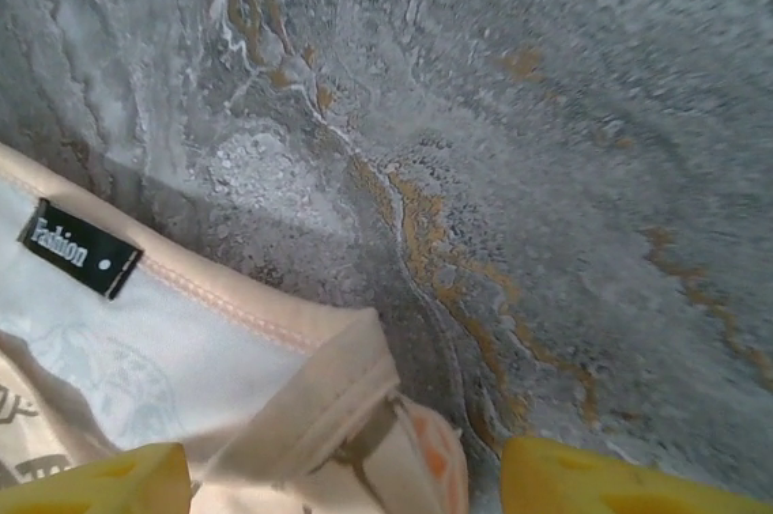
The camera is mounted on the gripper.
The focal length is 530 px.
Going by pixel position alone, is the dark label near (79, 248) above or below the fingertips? above
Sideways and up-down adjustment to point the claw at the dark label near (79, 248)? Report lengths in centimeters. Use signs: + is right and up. (-7.2, +1.4)
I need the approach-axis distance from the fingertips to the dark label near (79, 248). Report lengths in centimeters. 6.4
